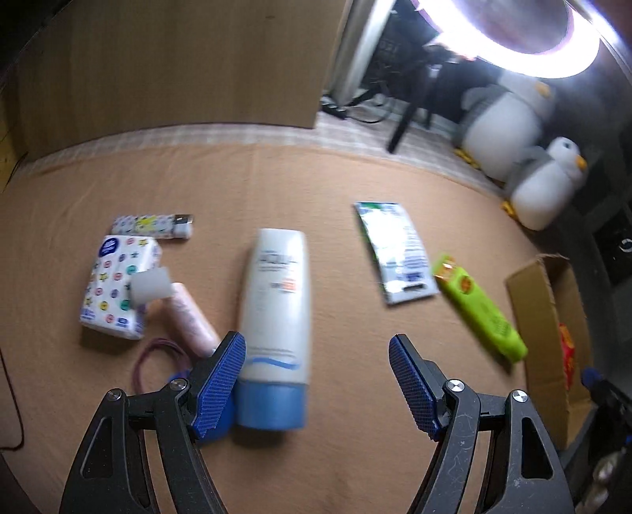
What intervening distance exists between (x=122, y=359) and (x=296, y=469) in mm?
150

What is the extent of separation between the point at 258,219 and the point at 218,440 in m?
0.181

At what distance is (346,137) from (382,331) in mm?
263

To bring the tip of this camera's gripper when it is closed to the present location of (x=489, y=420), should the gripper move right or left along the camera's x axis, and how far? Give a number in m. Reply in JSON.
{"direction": "right", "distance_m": 0.058}

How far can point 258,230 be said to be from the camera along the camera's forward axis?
0.203m

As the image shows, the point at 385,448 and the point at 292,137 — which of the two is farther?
the point at 292,137

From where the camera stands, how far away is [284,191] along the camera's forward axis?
229 mm

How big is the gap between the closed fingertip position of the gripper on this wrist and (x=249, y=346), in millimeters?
43

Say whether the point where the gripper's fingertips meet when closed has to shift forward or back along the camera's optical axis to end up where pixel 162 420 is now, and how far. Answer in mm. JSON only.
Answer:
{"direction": "back", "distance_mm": 78}

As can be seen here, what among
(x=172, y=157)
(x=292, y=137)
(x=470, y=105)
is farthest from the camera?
(x=470, y=105)

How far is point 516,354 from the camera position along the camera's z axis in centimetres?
18.7

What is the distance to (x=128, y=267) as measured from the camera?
0.438 feet

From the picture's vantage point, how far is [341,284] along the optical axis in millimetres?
199

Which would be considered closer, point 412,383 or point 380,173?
point 412,383

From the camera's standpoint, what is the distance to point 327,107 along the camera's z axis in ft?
1.054

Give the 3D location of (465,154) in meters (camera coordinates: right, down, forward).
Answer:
(0.299, -0.231, 0.382)

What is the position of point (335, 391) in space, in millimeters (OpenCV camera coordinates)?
(14, 88, 160)

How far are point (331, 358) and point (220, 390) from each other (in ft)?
0.343

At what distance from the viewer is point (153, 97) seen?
202 mm

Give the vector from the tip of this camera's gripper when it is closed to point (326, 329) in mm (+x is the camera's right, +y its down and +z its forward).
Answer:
(7, 11, 49)

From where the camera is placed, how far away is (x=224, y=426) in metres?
0.121

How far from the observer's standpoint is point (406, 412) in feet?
0.532

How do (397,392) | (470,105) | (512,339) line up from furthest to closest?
1. (470,105)
2. (512,339)
3. (397,392)

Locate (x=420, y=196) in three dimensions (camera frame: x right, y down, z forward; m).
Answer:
(0.131, -0.092, 0.278)

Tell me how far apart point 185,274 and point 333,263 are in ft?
0.402

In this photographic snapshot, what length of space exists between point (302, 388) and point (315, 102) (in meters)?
0.314
